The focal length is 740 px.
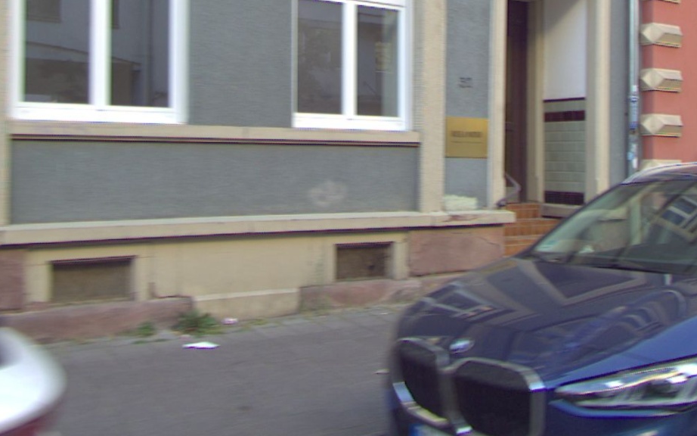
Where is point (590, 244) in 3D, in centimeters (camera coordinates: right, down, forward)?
(128, 13, 406)

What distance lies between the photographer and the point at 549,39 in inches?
368

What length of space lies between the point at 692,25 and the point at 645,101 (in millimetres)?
1355

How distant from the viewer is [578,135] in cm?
910

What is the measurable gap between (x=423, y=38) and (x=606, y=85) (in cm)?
285

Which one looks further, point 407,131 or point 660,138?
point 660,138

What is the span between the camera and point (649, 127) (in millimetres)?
9262

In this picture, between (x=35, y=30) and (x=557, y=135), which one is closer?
(x=557, y=135)

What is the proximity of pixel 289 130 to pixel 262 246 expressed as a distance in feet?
3.39

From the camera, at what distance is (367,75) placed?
32.4 feet

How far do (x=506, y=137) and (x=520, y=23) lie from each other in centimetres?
144

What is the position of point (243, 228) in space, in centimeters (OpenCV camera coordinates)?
(-91, 8, 646)

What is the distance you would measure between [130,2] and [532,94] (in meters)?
6.11

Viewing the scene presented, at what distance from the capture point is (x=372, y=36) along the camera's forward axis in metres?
9.67

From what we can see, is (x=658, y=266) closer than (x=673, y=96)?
Yes

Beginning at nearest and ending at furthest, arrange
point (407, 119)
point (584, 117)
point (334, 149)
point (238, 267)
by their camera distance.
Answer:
point (238, 267) < point (334, 149) < point (407, 119) < point (584, 117)

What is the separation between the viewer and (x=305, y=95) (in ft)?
36.9

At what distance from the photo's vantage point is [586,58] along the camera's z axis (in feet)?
29.3

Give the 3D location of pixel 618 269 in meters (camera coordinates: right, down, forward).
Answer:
(1.20, 0.21, 3.42)

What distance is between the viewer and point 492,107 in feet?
26.3

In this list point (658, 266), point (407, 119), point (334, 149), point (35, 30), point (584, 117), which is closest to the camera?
point (658, 266)

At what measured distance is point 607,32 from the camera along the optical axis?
8.98 meters

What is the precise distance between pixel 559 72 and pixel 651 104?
1164 millimetres
